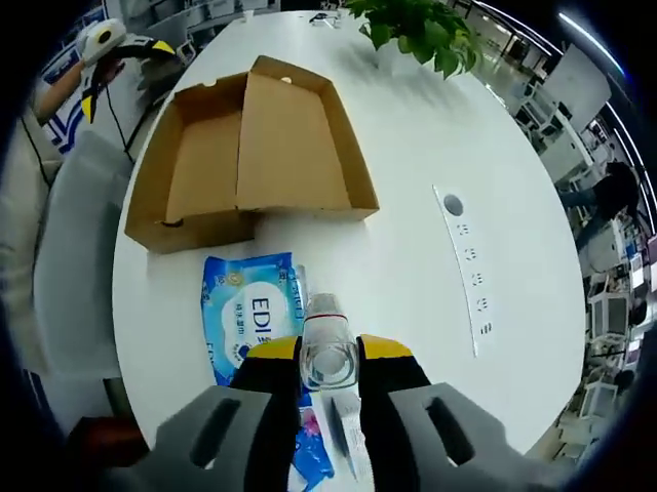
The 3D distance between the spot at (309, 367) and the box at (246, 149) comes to 22 cm.
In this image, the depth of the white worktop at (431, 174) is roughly 34 cm.
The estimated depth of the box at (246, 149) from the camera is 22 cm.
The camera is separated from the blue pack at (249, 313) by 21 cm.
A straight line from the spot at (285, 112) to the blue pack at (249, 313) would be 29 cm long.
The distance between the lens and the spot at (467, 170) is 35 cm.
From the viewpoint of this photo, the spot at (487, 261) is 29 cm away.
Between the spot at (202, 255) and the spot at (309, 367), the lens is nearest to the spot at (309, 367).
